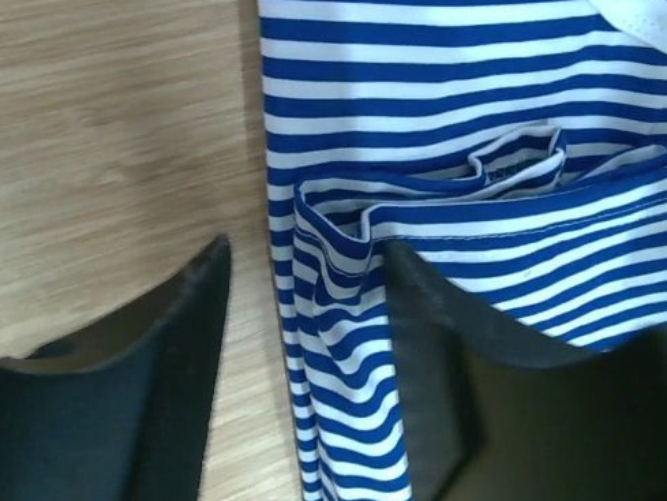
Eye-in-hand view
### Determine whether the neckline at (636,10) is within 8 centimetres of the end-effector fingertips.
no

